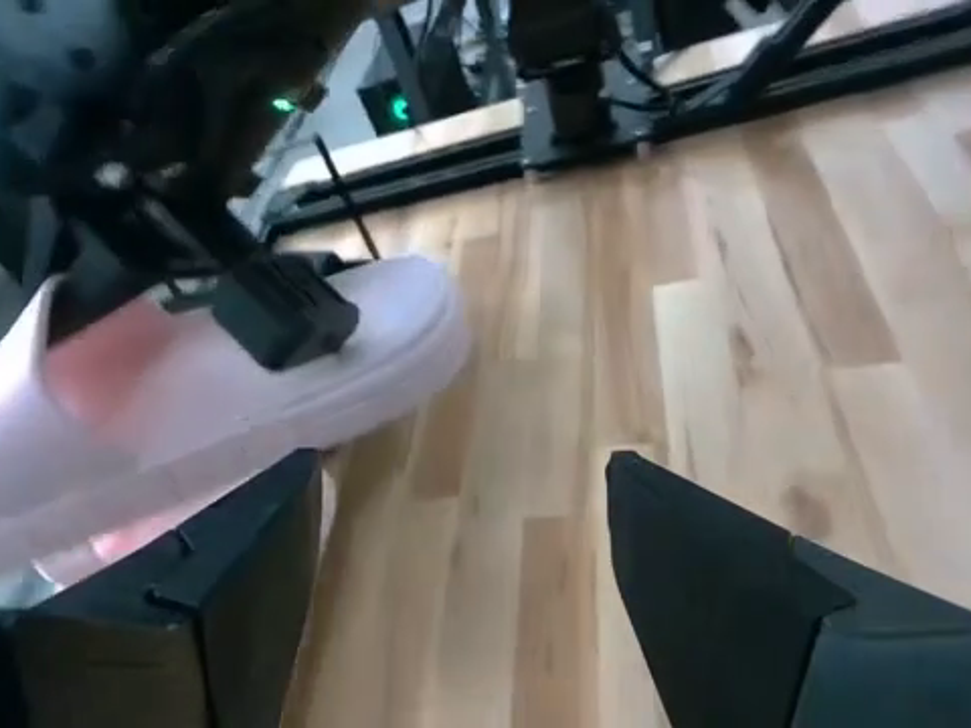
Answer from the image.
Where in the image do you see the held slide, and how far from the camera (in mm)?
Answer: column 148, row 423, 223 mm
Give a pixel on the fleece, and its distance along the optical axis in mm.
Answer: no fleece visible
